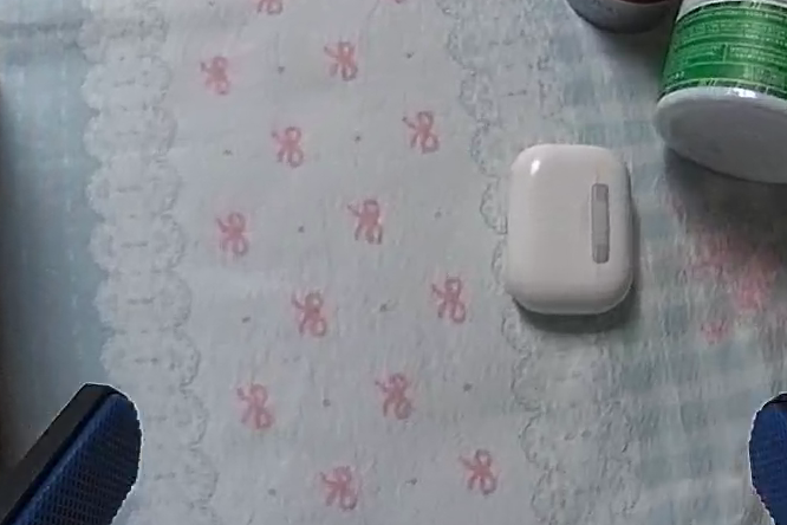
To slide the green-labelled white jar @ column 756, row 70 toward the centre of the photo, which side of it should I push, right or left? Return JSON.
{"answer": "right"}
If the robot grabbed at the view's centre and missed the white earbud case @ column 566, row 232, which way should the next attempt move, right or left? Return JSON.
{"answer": "right"}
